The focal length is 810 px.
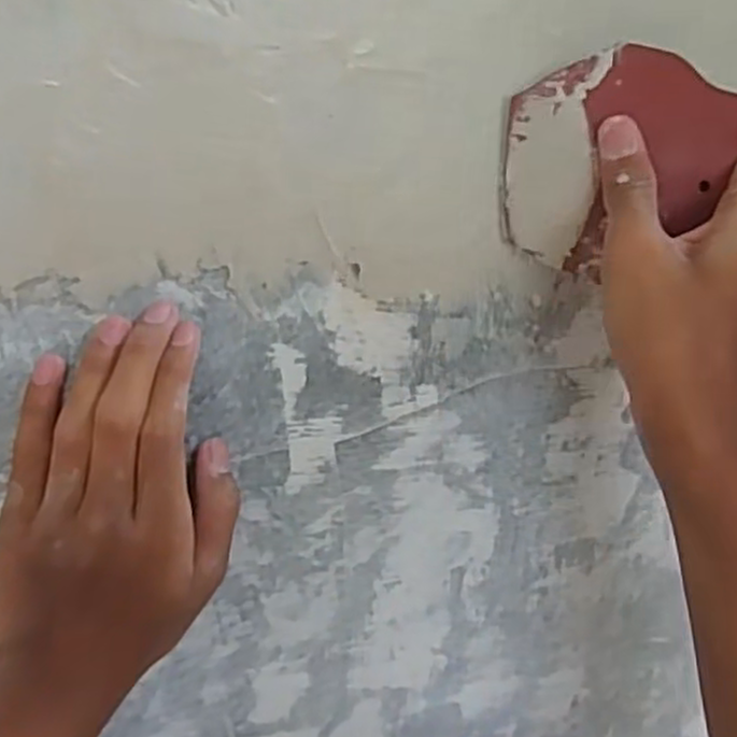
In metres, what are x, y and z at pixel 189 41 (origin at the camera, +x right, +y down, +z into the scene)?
(-0.066, -0.124, 0.310)

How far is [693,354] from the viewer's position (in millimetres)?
287

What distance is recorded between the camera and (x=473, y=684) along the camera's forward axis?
45.5 centimetres

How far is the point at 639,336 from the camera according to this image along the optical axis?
0.295 metres

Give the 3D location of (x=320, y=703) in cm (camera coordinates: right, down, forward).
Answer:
(-2.3, 17.5, 43.6)

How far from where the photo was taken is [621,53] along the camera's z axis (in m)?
0.310

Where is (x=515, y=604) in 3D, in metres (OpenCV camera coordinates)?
(0.083, 0.128, 0.442)

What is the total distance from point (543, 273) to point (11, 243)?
8.87 inches

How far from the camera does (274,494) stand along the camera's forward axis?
15.19 inches

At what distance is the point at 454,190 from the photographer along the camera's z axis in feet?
1.149

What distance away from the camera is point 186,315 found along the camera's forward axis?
0.346m

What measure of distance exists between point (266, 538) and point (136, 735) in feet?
0.396

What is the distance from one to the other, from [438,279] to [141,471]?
150 mm

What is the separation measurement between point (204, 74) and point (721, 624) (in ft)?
0.937

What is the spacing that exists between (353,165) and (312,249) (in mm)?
39

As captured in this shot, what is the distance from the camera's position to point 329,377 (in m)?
0.371

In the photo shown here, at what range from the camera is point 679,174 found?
0.318m
